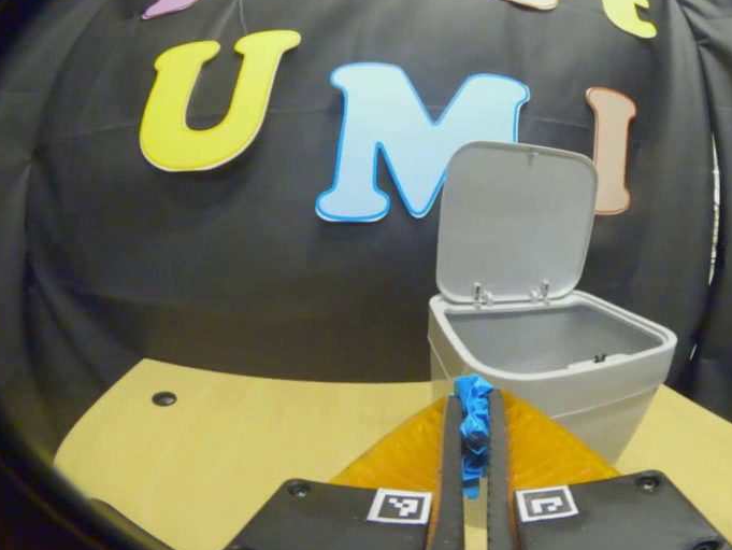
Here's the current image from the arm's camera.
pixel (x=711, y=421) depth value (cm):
34
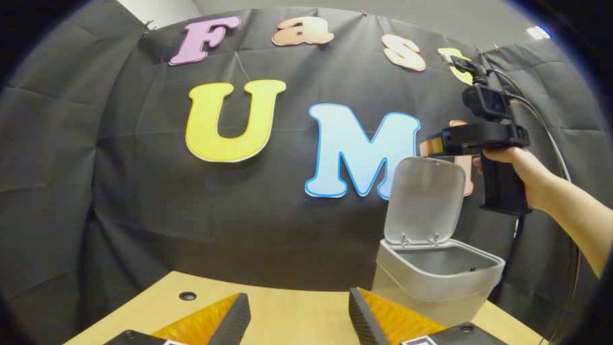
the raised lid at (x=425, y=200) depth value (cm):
46
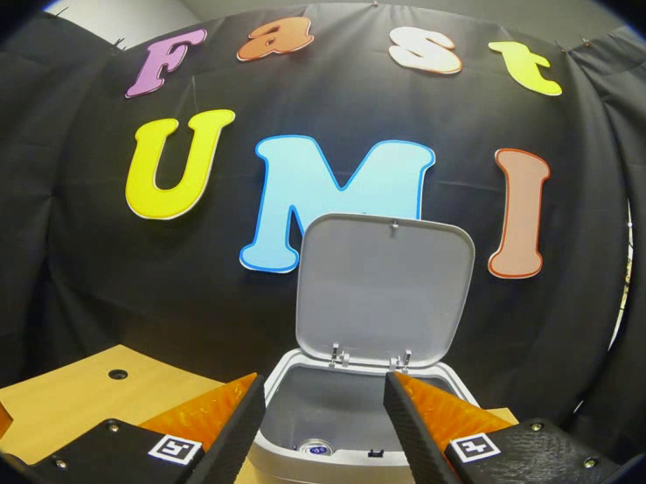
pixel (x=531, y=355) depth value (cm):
46
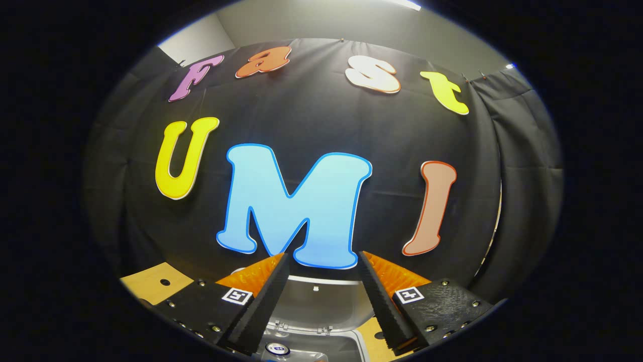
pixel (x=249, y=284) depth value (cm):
8
